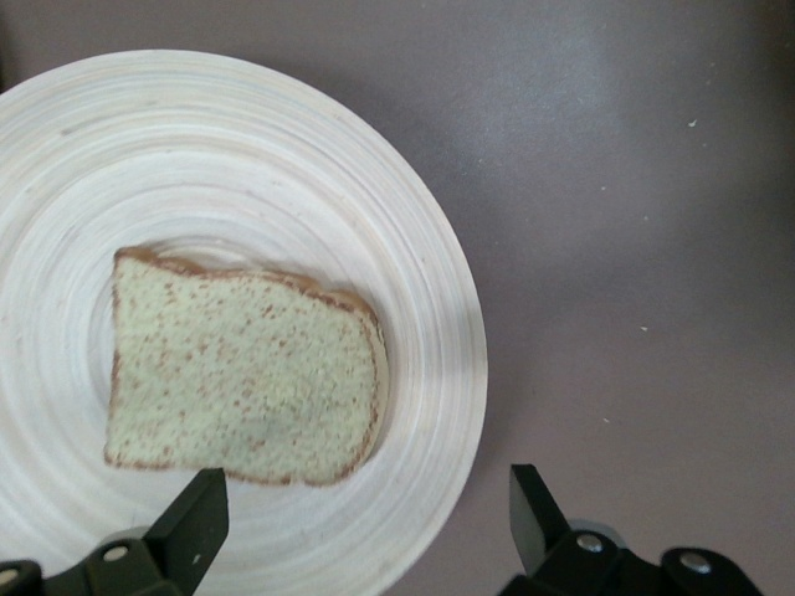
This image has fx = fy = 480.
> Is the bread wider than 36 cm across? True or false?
False
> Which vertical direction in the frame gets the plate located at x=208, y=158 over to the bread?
down
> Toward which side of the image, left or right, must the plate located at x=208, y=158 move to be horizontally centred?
right
